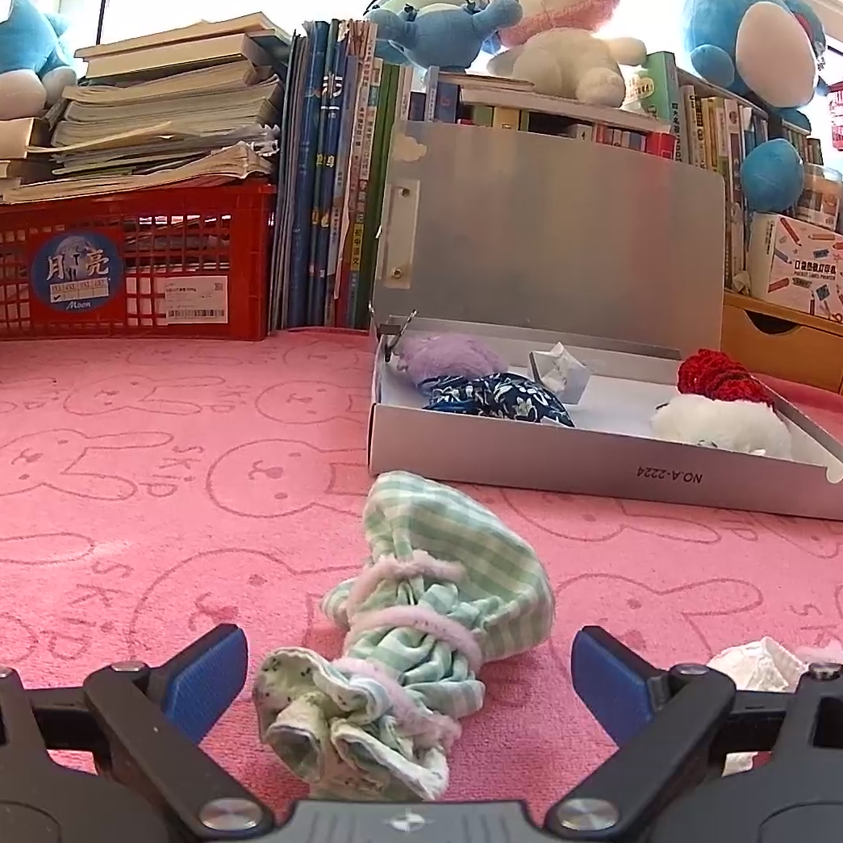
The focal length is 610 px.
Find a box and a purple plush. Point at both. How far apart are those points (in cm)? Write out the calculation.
Box: at (799, 265), depth ≈ 49.2 cm
Purple plush: at (427, 356), depth ≈ 37.0 cm
Offset in the image plane ≈ 41.4 cm
Depth offset = 49.2 - 37.0 = 12.2 cm
Distance = √(offset in the image plane² + depth offset²) = √(41.4² + 12.2²) = 43.2 cm
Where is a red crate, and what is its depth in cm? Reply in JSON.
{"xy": [149, 261], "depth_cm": 47.2}
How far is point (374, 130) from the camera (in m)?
0.46
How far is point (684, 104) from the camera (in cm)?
48.2
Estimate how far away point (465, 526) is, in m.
0.15
